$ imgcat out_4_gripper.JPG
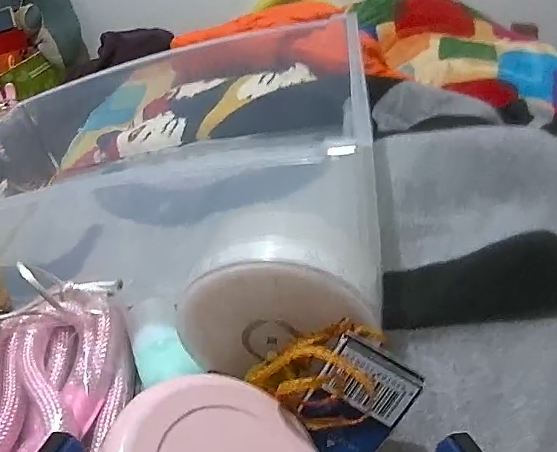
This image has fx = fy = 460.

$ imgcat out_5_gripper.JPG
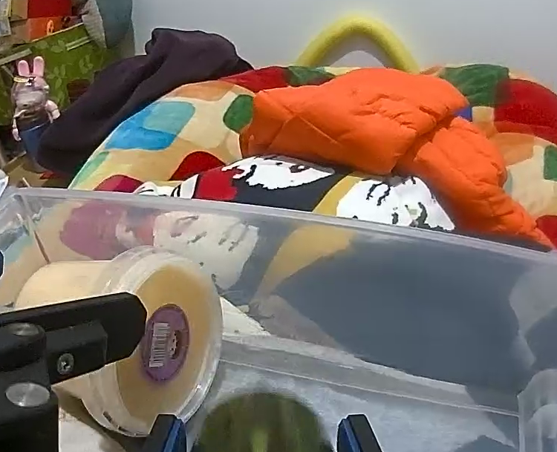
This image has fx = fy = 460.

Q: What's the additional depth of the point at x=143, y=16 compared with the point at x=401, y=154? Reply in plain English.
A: The point at x=143, y=16 is farther by 51.7 inches.
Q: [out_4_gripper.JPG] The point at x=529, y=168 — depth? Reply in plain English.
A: Close to 8.5 inches.
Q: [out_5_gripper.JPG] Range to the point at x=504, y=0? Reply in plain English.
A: 50.4 inches or so.
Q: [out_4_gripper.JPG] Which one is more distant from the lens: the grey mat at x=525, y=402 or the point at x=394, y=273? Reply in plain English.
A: The point at x=394, y=273 is farther.
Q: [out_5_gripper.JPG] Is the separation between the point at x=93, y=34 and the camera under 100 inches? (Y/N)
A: Y
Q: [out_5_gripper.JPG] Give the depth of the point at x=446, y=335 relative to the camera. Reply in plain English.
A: Somewhere near 6.5 inches.
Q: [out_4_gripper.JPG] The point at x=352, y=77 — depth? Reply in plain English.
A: Looks like 6.9 inches.
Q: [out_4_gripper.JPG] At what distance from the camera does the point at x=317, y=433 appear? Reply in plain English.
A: It's roughly 4.8 inches from the lens.
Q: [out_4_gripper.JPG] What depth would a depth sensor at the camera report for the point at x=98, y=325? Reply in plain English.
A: 6.8 inches.
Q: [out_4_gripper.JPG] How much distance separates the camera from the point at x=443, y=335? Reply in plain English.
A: That's 6.4 inches.
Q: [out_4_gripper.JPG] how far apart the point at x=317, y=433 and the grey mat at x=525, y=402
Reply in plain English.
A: Best guess: 3.1 inches.
